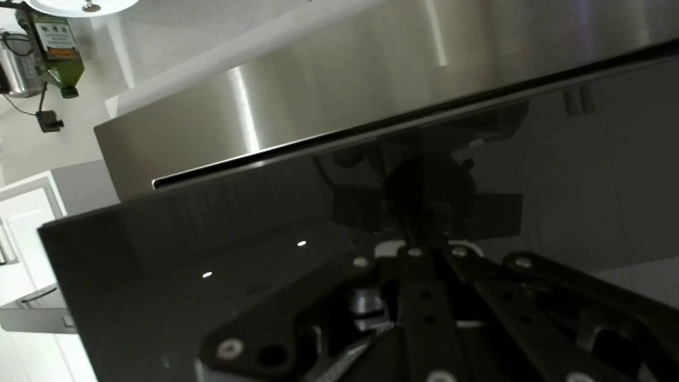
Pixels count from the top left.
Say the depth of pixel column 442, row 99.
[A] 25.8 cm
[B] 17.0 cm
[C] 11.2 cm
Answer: A
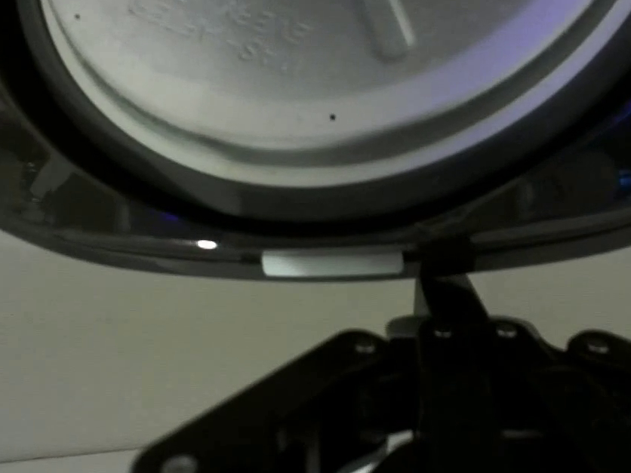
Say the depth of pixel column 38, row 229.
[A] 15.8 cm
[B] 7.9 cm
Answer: A
